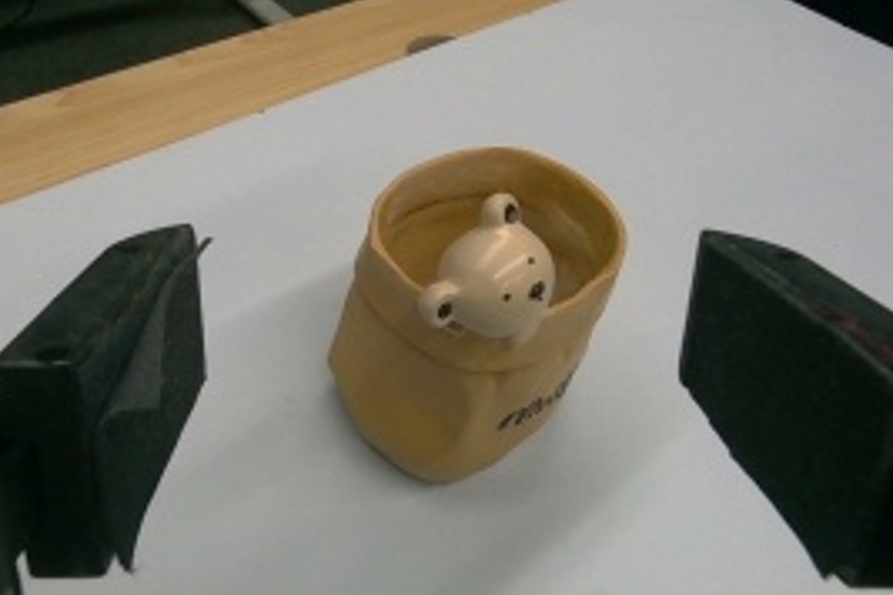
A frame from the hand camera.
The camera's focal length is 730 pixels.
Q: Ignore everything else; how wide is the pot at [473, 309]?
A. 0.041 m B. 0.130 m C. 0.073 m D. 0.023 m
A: C
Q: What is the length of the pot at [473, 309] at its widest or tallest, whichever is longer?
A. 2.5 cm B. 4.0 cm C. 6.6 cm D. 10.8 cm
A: D
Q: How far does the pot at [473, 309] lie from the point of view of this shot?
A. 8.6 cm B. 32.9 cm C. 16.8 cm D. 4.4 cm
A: C
